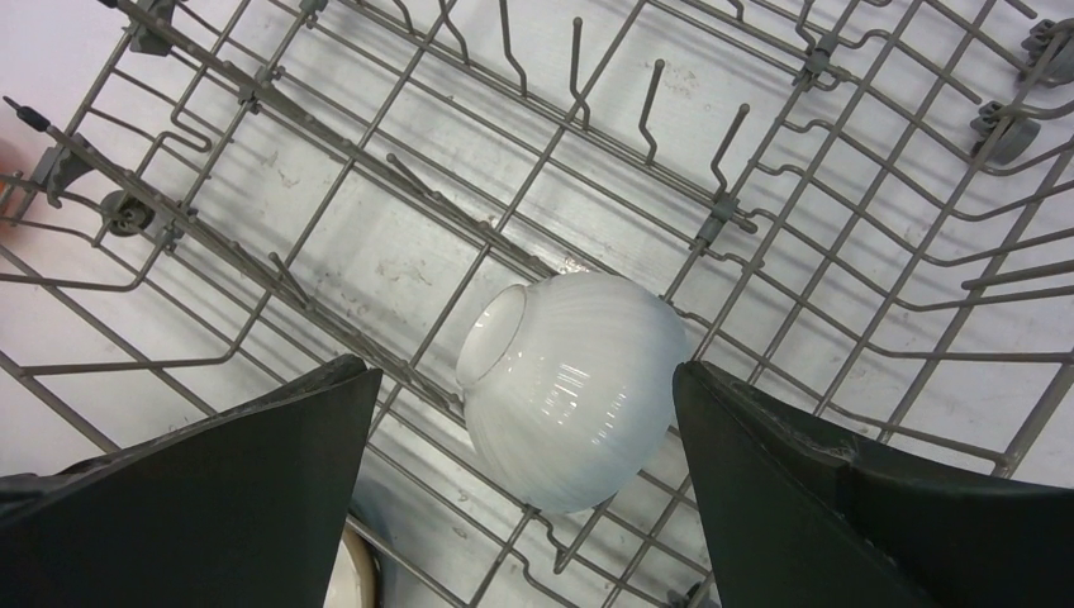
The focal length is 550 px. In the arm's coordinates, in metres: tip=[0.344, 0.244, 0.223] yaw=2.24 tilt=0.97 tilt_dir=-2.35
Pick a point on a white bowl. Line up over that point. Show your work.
White bowl: pixel (571, 354)
Spot straight below the gripper: (558, 363)
Error right in the image ≈ 0.005 m
Error up in the image ≈ 0.004 m
Image right, in the arm's axes = (cos(yaw), sin(yaw)) = (cos(2.24), sin(2.24)) = (-0.620, 0.784)
Image up, in the arm's axes = (-sin(yaw), cos(yaw)) = (-0.784, -0.620)
Move = error right × image right + error up × image up = 0.005 × (-0.620, 0.784) + 0.004 × (-0.784, -0.620) = (-0.006, 0.001) m
New position = tip + move = (0.344, 0.244) + (-0.006, 0.001) = (0.338, 0.245) m
Length of the move = √((-0.006)² + 0.001²) = 0.006 m
Lined up to begin with (within 0.02 m)? 0.006 < 0.02, so yes
